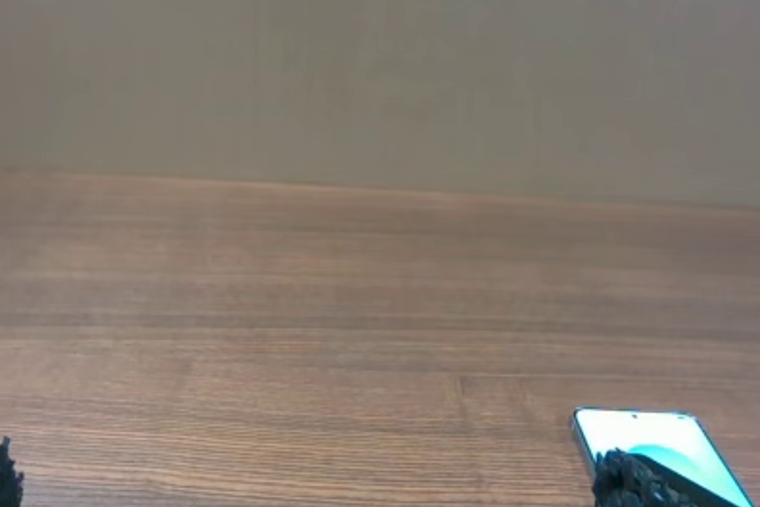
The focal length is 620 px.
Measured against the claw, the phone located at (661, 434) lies right.
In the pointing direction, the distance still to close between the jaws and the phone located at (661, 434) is 19 cm.
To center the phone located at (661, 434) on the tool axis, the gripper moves 19 cm to the right and 16 cm down.
